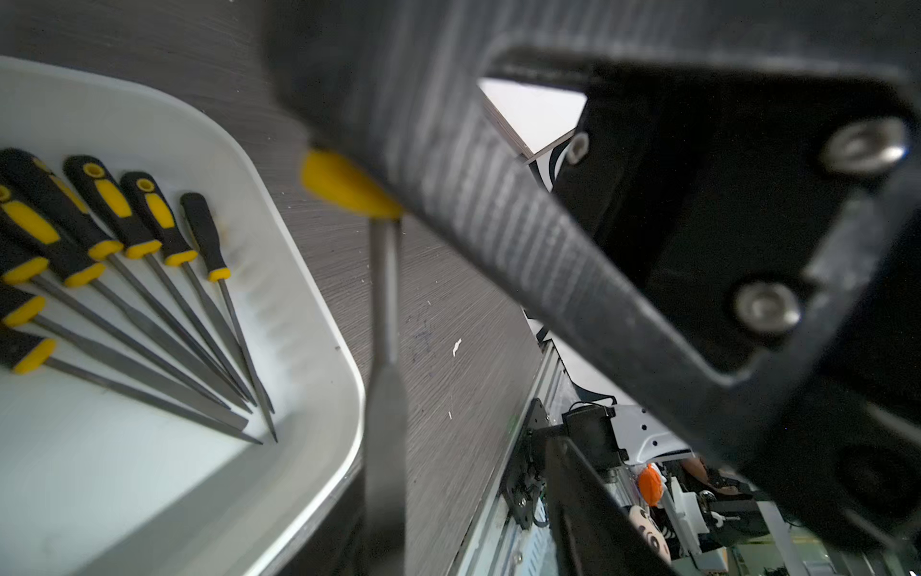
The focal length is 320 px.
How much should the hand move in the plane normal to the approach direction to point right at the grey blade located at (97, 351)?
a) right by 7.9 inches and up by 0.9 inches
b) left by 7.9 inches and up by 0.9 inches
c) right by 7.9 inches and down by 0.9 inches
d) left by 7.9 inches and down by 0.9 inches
d) left by 7.9 inches and down by 0.9 inches
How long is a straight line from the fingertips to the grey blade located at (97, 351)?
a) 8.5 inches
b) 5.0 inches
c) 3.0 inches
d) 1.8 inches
a) 8.5 inches
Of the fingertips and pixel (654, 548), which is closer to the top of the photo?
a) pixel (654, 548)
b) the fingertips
b) the fingertips
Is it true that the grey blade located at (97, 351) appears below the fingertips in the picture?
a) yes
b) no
b) no
